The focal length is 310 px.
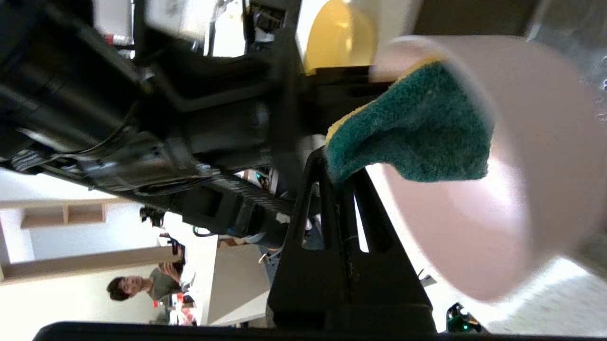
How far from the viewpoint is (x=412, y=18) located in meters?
0.364

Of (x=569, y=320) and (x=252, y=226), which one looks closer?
(x=569, y=320)

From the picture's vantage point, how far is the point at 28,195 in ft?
9.033

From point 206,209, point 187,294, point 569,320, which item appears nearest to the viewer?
point 569,320

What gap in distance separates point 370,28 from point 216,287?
1.774 m

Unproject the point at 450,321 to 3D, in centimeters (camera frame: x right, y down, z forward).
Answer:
(46.6, 48.3, 95.6)

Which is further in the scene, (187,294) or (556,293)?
(187,294)

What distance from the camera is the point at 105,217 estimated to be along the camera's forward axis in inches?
176.18

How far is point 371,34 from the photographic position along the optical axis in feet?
1.326

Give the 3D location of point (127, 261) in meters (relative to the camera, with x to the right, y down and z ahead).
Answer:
(-1.838, 0.956, 3.148)

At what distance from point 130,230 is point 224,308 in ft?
11.480

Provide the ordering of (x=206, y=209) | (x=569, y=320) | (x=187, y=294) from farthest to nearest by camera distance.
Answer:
(x=187, y=294)
(x=206, y=209)
(x=569, y=320)

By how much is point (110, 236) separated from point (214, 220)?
15.408 ft

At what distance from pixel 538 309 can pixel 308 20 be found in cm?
55.5

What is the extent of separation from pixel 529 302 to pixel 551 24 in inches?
14.47

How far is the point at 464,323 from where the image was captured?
36.37 inches

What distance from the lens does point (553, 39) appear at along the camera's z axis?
39.6 centimetres

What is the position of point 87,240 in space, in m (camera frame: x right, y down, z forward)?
(-2.950, 0.974, 4.115)

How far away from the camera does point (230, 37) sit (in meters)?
0.955

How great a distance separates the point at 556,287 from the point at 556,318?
0.079 ft

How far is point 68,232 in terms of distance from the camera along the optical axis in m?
4.123

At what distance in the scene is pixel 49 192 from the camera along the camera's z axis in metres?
2.814
